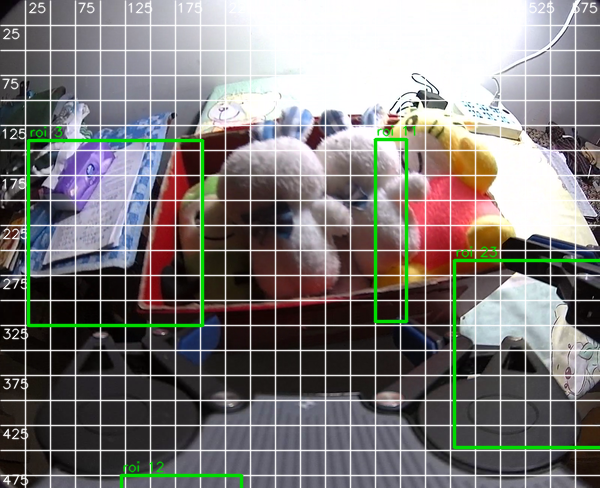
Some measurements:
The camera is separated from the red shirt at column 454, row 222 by 19 centimetres.
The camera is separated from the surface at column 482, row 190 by 19 centimetres.
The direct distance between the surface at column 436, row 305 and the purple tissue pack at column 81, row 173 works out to 59 centimetres.
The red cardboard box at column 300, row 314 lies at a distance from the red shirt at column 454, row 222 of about 13 centimetres.
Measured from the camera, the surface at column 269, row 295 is 21 centimetres away.
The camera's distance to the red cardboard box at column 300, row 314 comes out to 18 centimetres.
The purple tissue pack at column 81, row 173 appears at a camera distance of 38 centimetres.
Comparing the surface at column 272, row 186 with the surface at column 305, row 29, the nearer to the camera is the surface at column 272, row 186.
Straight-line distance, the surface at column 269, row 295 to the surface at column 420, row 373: 15 centimetres.
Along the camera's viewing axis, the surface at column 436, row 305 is 21 centimetres out.
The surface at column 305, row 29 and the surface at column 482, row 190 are 57 centimetres apart.
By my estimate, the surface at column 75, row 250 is 35 centimetres from the camera.
